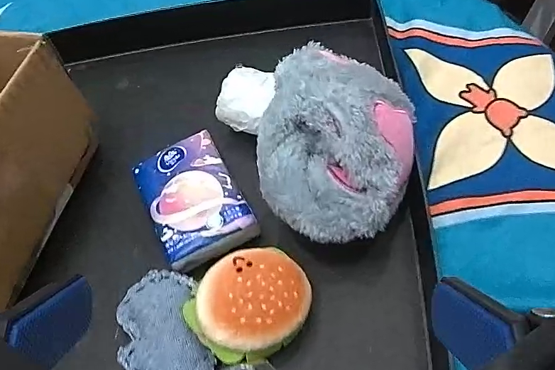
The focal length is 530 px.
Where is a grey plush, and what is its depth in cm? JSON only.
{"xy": [335, 152], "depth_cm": 23.6}
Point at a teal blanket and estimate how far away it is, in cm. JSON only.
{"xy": [532, 91], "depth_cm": 31.0}
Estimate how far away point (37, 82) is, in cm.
26.8
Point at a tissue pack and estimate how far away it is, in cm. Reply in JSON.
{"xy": [196, 198], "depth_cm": 28.2}
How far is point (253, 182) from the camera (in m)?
0.307
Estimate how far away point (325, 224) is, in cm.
24.1
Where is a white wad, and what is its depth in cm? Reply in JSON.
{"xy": [243, 102], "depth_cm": 30.7}
